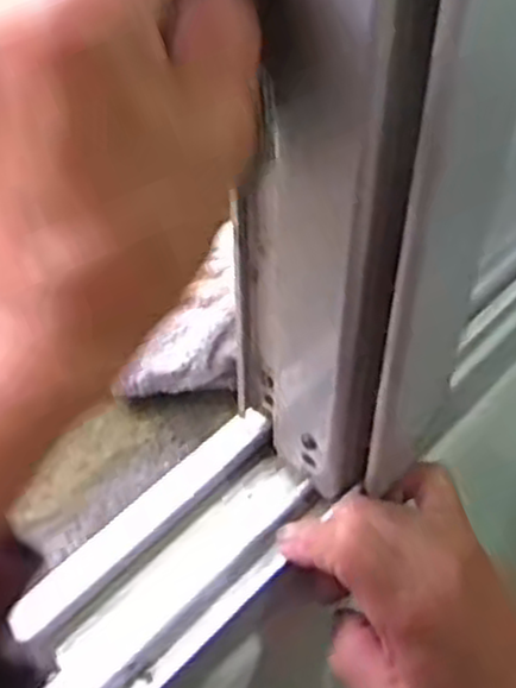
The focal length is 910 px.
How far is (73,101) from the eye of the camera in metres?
0.182

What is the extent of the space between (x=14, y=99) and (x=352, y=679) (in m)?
0.271

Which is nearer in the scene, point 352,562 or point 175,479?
point 352,562

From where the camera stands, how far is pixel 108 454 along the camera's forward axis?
1.489ft

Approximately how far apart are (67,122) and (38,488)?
0.930ft

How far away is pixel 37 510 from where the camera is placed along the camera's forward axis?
17.11 inches

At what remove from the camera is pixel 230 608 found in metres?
0.378

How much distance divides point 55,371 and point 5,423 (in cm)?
1.5

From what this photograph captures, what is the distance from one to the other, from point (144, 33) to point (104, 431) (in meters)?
0.298

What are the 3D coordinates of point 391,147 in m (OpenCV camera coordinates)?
(0.036, -0.054, 0.244)

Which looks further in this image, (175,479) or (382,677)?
(175,479)

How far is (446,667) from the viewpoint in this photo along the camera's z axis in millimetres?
351

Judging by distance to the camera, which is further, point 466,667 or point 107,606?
point 107,606

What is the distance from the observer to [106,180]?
0.620 feet

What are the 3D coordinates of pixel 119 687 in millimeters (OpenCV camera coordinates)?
(-53, 130, 373)

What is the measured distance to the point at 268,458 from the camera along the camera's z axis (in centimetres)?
42.4

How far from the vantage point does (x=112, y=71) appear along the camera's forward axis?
183 mm

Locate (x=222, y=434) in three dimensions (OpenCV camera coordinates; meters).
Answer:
(-0.016, 0.040, 0.425)

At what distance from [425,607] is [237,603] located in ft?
0.254

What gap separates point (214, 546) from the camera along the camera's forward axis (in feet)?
1.347

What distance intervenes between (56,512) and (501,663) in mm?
205
